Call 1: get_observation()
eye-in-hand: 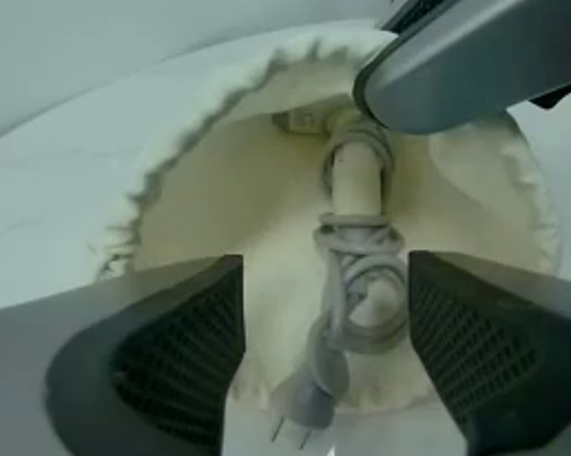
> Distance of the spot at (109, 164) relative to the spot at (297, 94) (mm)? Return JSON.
{"value_mm": 229}
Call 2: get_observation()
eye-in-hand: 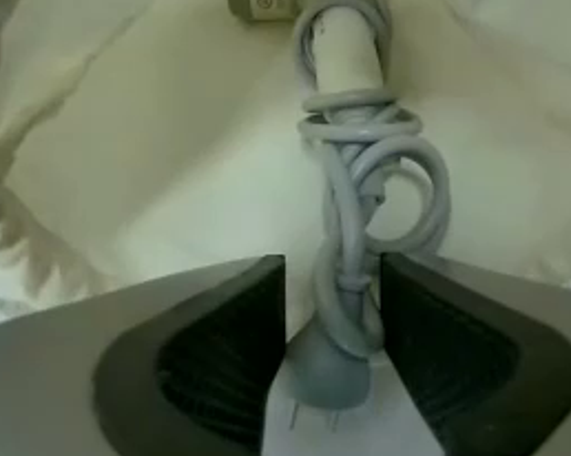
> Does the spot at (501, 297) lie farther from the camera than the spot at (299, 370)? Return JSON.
{"value": false}
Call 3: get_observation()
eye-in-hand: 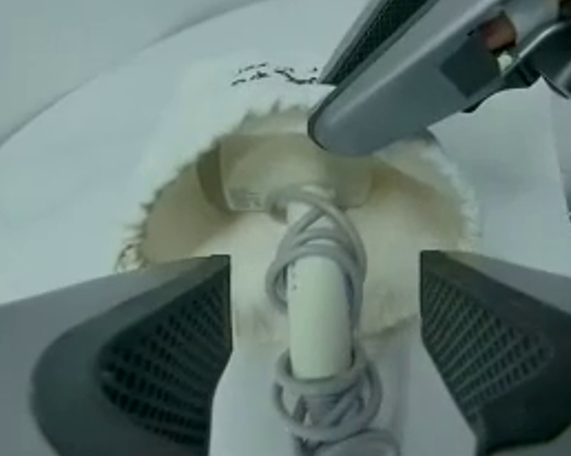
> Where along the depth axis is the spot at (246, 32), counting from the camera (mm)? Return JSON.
{"value_mm": 439}
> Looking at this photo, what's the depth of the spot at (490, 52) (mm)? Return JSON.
{"value_mm": 96}
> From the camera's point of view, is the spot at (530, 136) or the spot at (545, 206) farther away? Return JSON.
{"value": "spot at (530, 136)"}
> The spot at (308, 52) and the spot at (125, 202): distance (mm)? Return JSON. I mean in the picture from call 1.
{"value_mm": 78}
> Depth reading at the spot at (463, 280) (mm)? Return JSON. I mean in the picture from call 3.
{"value_mm": 66}
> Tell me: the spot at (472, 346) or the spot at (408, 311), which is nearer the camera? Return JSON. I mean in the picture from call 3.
{"value": "spot at (472, 346)"}
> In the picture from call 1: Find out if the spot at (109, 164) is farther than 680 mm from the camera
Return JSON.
{"value": false}
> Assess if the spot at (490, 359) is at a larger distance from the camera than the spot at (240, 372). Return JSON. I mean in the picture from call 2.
{"value": false}
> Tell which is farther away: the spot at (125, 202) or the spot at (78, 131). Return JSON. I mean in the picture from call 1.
{"value": "spot at (78, 131)"}
